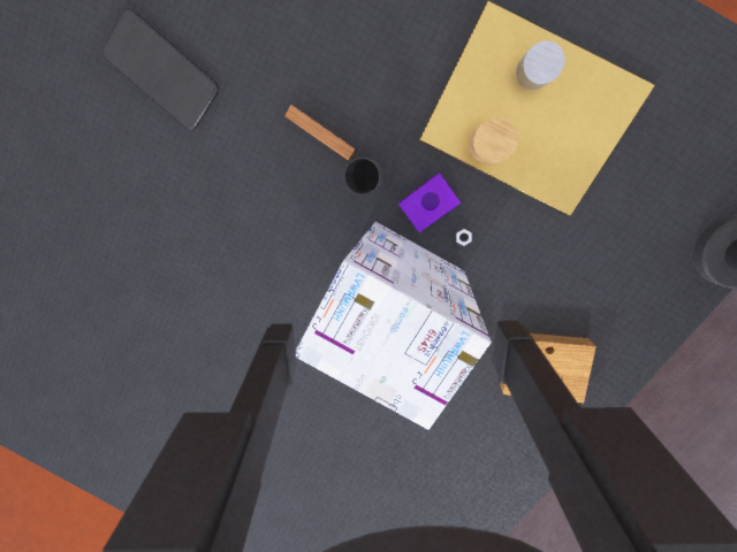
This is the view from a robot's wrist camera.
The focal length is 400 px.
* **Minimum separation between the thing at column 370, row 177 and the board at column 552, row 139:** 5.9 cm
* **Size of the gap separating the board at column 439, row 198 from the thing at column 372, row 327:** 1.8 cm
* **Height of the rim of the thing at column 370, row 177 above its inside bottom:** 5.1 cm
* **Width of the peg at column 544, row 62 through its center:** 4.2 cm
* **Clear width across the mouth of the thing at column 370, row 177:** 4.1 cm
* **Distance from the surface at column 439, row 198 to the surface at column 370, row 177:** 9.5 cm
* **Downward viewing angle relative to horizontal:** 73 deg
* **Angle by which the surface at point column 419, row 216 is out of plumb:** 90 deg
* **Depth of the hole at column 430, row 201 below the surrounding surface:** 1.4 cm
